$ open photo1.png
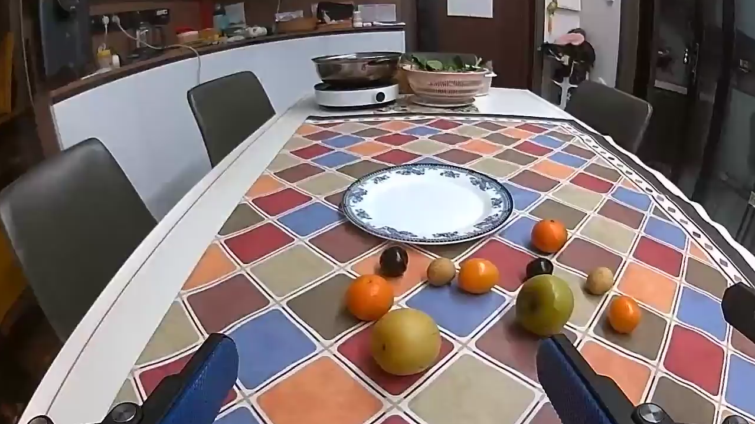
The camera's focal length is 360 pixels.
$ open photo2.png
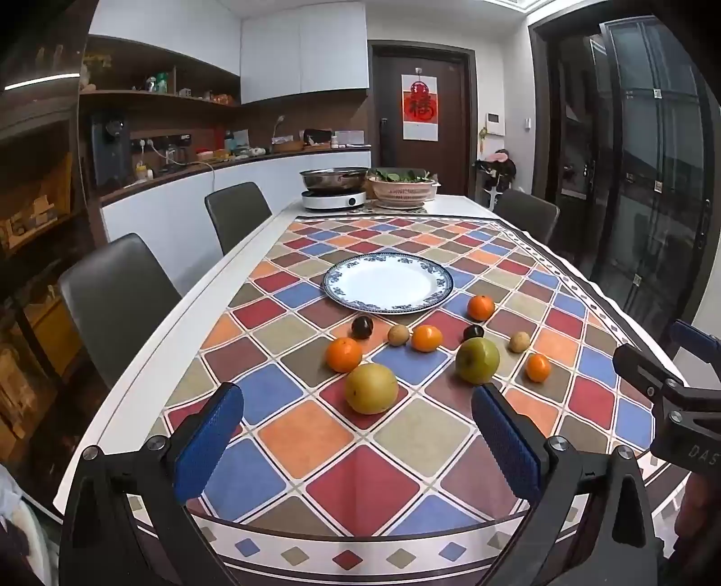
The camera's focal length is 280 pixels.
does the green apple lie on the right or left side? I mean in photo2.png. Right
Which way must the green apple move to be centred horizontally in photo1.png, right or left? Left
